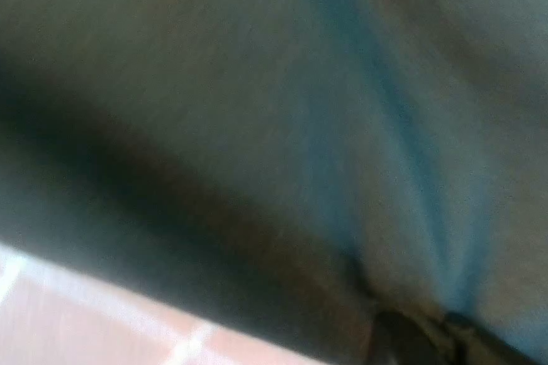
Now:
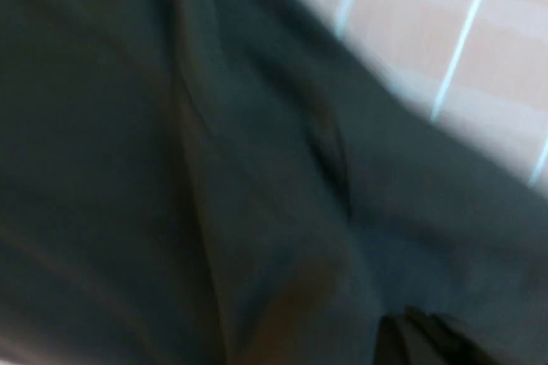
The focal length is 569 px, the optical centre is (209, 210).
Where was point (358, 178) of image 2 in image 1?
out of view
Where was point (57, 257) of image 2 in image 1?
out of view
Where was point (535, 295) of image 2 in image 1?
out of view
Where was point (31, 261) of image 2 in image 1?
out of view
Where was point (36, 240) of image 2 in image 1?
out of view
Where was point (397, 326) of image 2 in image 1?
on the gripper
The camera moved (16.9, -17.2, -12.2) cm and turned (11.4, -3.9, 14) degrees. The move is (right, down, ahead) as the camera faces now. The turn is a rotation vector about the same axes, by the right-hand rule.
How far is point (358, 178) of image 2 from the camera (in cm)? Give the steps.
Same point in image 1: out of view, so can't triangulate
Depth ~ 22.0 cm
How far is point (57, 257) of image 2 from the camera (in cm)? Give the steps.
Same point in image 1: out of view, so can't triangulate
Depth ~ 22.0 cm
